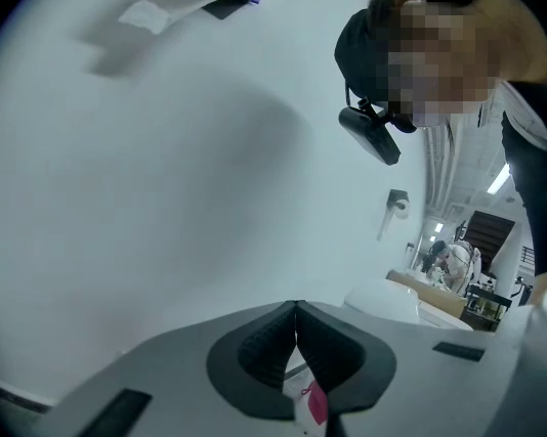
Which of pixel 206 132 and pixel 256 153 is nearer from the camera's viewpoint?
pixel 206 132

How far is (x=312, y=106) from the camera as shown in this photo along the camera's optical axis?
0.973ft

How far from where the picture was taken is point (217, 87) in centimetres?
18.9

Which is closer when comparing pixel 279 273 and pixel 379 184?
pixel 279 273

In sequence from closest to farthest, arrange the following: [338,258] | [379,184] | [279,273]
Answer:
[279,273] → [338,258] → [379,184]

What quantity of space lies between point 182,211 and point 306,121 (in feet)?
0.96

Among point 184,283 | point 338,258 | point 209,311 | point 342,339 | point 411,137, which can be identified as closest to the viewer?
point 342,339

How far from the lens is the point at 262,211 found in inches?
11.36

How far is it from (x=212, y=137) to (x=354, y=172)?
1.404 ft

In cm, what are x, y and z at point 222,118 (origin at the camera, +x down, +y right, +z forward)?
(-15.0, -7.9, 20.9)

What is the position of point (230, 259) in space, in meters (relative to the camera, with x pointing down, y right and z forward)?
(0.073, -0.077, 0.271)

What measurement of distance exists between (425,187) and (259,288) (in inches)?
131.97

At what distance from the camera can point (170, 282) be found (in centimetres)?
21.6

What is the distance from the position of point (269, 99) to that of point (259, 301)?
16.33 inches

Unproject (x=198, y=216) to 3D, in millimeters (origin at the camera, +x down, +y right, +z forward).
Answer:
(-3, -113, 225)

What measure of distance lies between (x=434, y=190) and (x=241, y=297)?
395.7cm

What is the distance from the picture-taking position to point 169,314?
220mm

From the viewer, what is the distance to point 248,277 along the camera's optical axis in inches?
11.87

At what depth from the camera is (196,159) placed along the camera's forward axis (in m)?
0.20

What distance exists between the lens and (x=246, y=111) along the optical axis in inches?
8.85

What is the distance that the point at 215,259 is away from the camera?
10.01 inches

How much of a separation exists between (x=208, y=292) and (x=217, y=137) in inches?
10.13

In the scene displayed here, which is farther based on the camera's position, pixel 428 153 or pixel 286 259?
pixel 428 153
